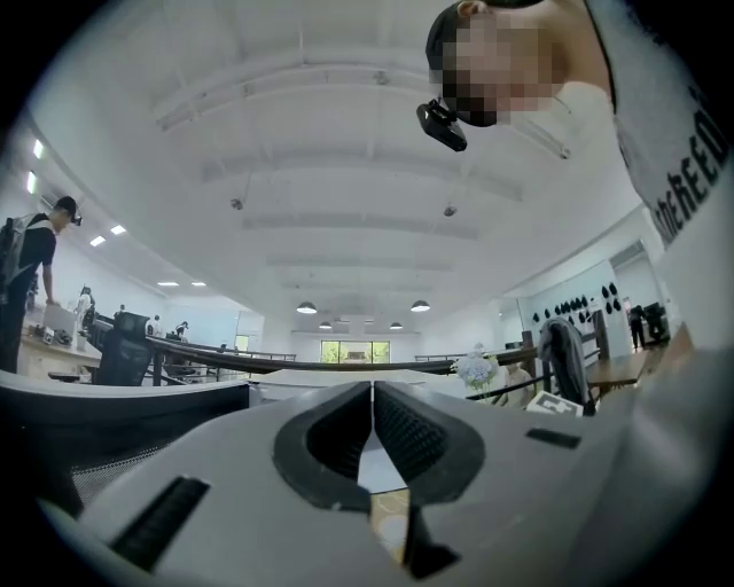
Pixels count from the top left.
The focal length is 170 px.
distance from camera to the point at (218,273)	2.89 m
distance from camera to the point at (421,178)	2.29 m
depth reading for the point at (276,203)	2.81 m
